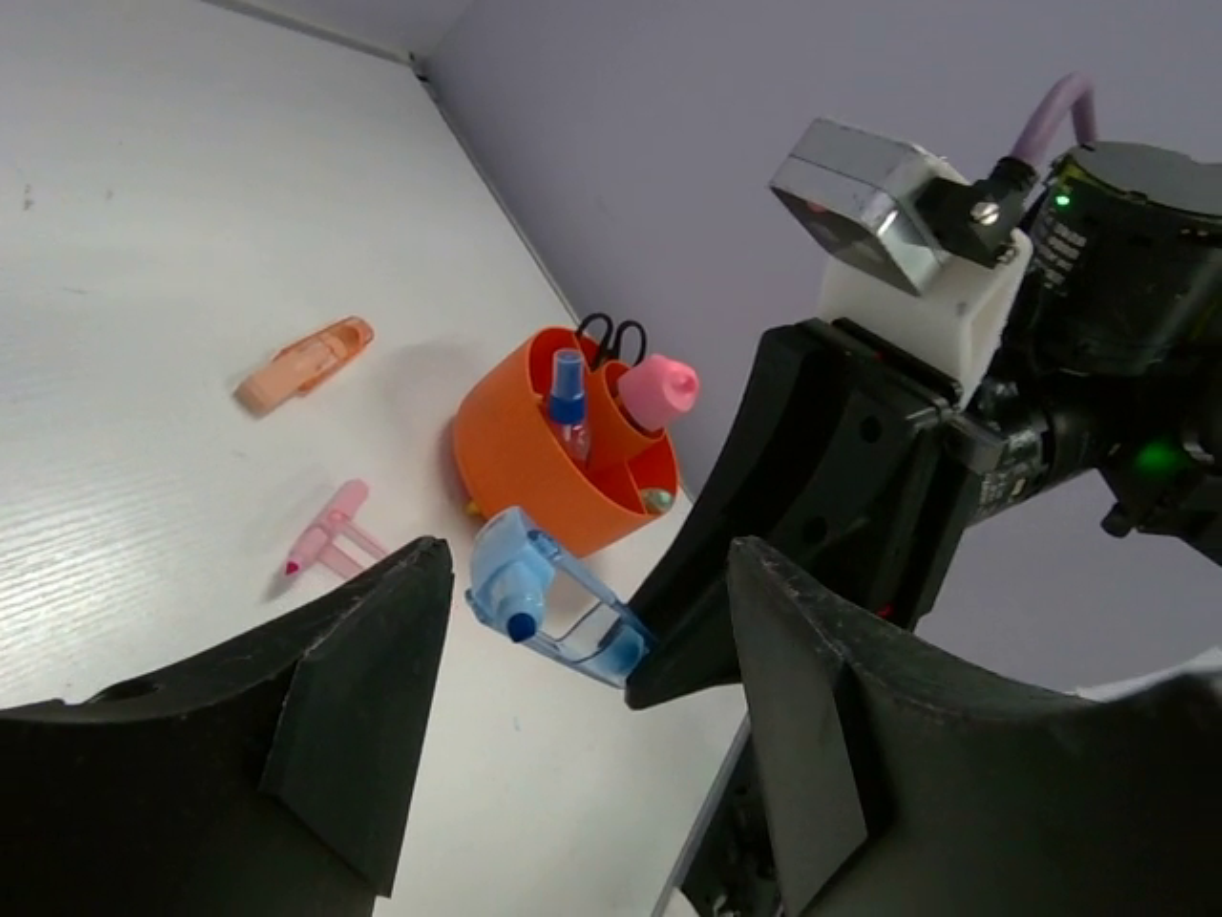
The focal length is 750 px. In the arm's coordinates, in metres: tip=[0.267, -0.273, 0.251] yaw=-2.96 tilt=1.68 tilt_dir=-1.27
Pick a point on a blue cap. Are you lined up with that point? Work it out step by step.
Blue cap: at (566, 402)
Going straight down, the gripper lands at: (510, 601)
Error right in the image ≈ 0.091 m
Error up in the image ≈ 0.246 m
Image right, in the arm's axes = (cos(yaw), sin(yaw)) = (cos(-2.96), sin(-2.96)) = (-0.984, -0.181)
Image up, in the arm's axes = (-sin(yaw), cos(yaw)) = (0.181, -0.984)
Move = error right * image right + error up * image up = 0.091 * (-0.984, -0.181) + 0.246 * (0.181, -0.984) = (-0.045, -0.259) m
Goal = tip + move = (0.267, -0.273) + (-0.045, -0.259) = (0.222, -0.532) m
Distance to move = sqrt((-0.045)^2 + (-0.259)^2) = 0.263 m
Lined up (within 0.02 m)? 0.263 >= 0.02, so no
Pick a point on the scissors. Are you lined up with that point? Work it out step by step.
Scissors: at (608, 339)
Going straight down, the gripper lands at: (510, 601)
Error right in the image ≈ 0.127 m
Error up in the image ≈ 0.358 m
Image right, in the arm's axes = (cos(yaw), sin(yaw)) = (cos(-2.96), sin(-2.96)) = (-0.984, -0.181)
Image up, in the arm's axes = (-sin(yaw), cos(yaw)) = (0.181, -0.984)
Move = error right * image right + error up * image up = 0.127 * (-0.984, -0.181) + 0.358 * (0.181, -0.984) = (-0.060, -0.375) m
Goal = tip + move = (0.267, -0.273) + (-0.060, -0.375) = (0.207, -0.648) m
Distance to move = sqrt((-0.060)^2 + (-0.375)^2) = 0.380 m
Lined up (within 0.02 m)? 0.380 >= 0.02, so no
